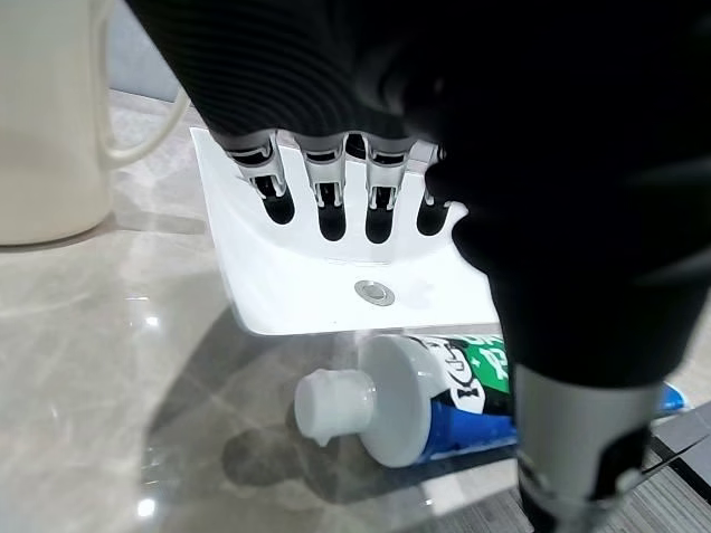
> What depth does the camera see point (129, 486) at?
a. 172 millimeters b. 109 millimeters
b. 109 millimeters
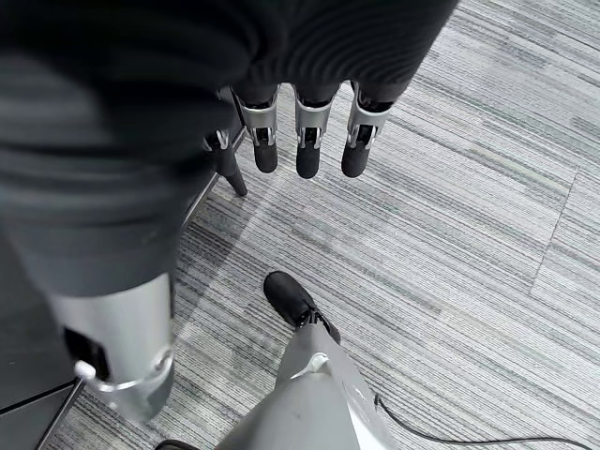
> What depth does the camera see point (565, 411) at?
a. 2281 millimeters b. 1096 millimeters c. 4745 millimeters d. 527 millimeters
d. 527 millimeters
